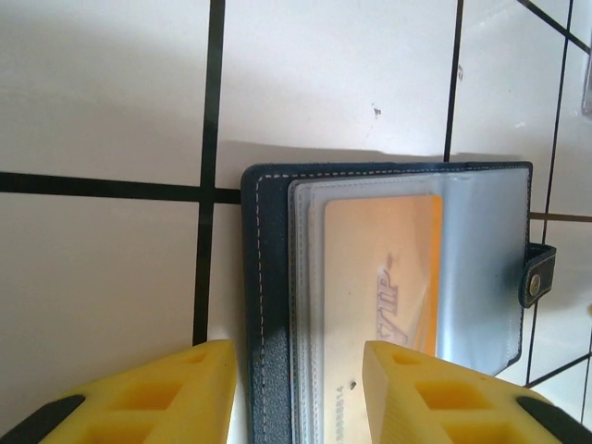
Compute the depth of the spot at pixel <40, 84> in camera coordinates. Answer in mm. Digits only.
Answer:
71
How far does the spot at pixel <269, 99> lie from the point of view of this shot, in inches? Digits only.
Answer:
3.9
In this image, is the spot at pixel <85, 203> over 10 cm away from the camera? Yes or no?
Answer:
No.
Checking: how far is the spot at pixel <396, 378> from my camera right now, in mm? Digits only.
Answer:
70
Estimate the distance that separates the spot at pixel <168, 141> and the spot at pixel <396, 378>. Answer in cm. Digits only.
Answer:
7.1
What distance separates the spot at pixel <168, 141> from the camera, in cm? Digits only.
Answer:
8.6
